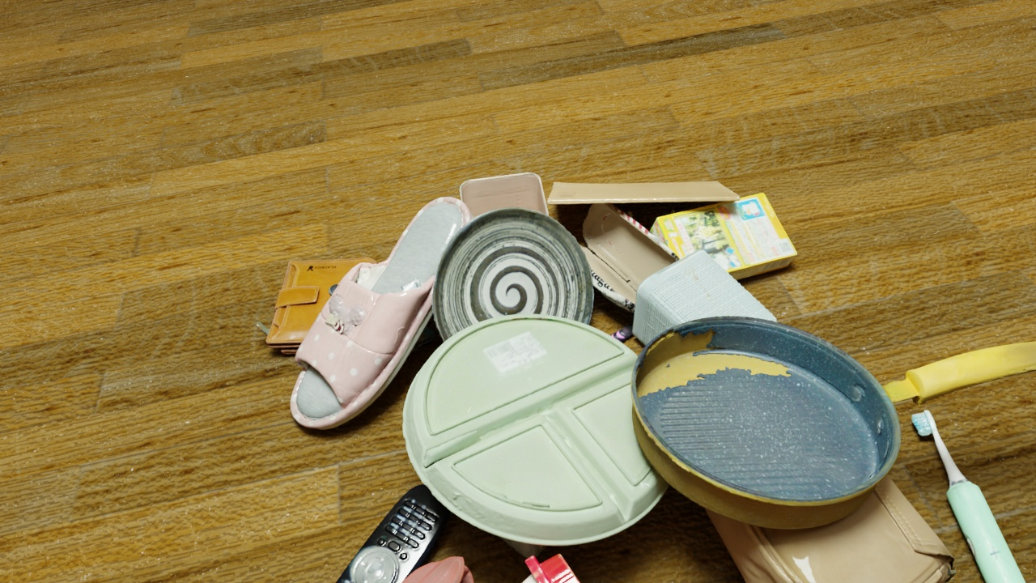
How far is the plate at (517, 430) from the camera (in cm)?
61.2
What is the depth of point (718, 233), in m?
0.814
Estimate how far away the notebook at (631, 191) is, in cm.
88.9
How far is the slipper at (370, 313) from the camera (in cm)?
74.0
